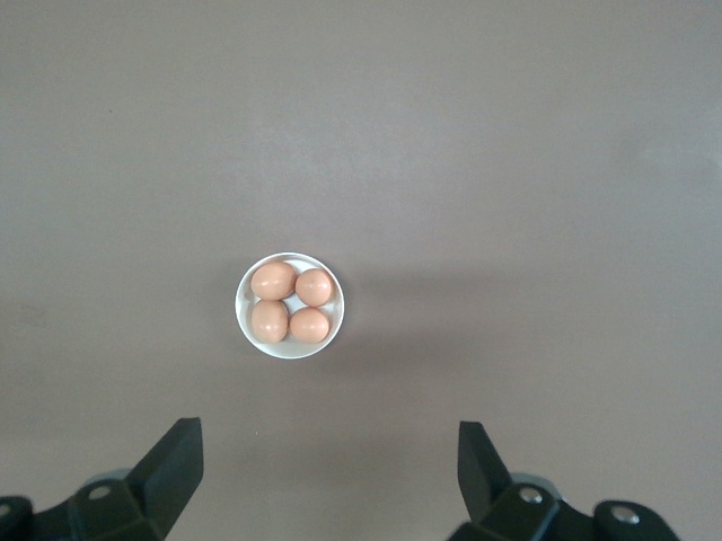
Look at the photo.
Q1. I'd like the distance from the camera to the surface at (115, 152). I need it in centimeters.
A1. 49.5

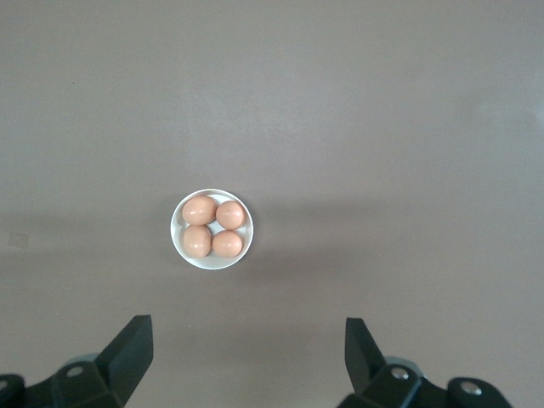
Q2. I'd like the distance from the camera to the surface at (8, 258). I need it in centimeters.
A2. 52.1

